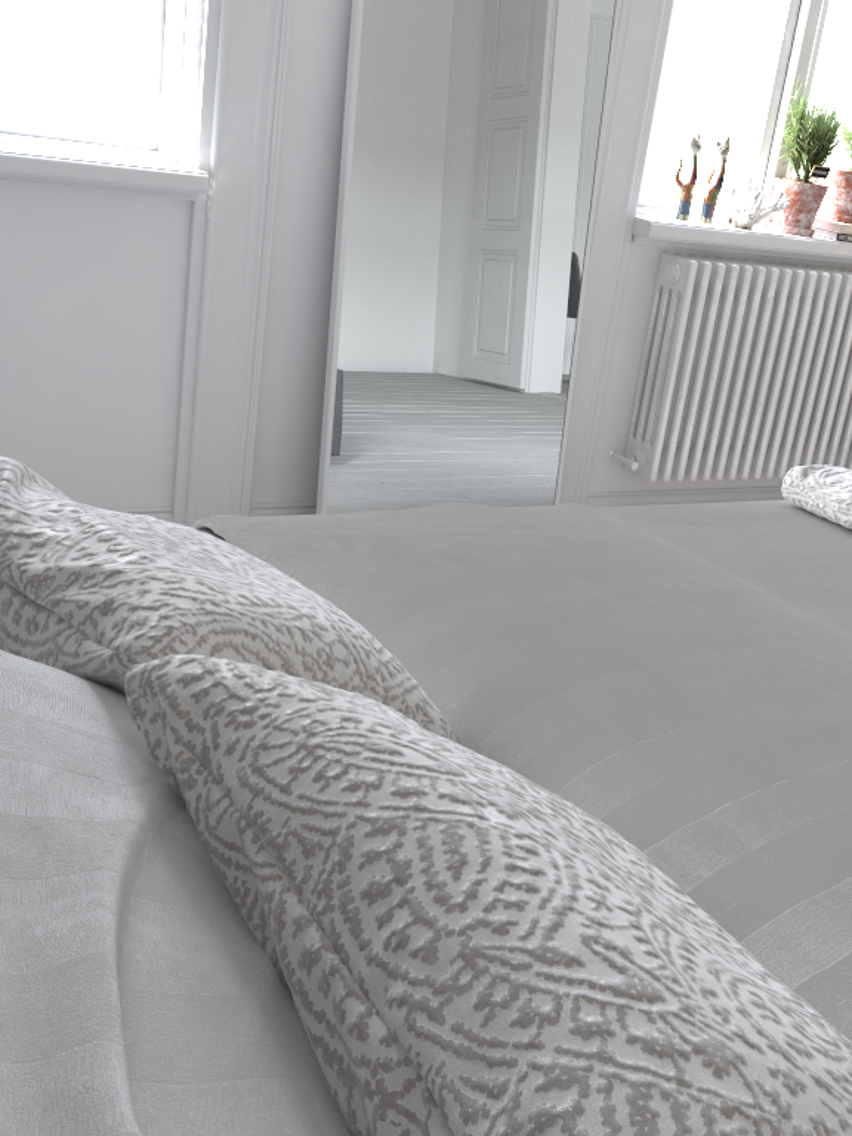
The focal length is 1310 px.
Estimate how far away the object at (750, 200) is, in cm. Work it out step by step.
Endpoints: (703, 202), (785, 206)
True size ≈ 22.1 cm
Size in the image = sqrt((785 - 703)^2 + (206 - 202)^2) = 82 px
Depth = focal length * true size / size in the image = 1310 * 22.1 / 82 = 353.1 cm
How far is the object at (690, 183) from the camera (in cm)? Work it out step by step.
Endpoints: (696, 135), (679, 220)
True size ≈ 22.6 cm
Size in the image = sqrt((696 - 679)^2 + (220 - 135)^2) = 87 px
Depth = focal length * true size / size in the image = 1310 * 22.6 / 87 = 340.3 cm
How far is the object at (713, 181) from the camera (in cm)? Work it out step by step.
Endpoints: (728, 138), (704, 223)
True size ≈ 23.3 cm
Size in the image = sqrt((728 - 704)^2 + (223 - 138)^2) = 88 px
Depth = focal length * true size / size in the image = 1310 * 23.3 / 88 = 346.9 cm
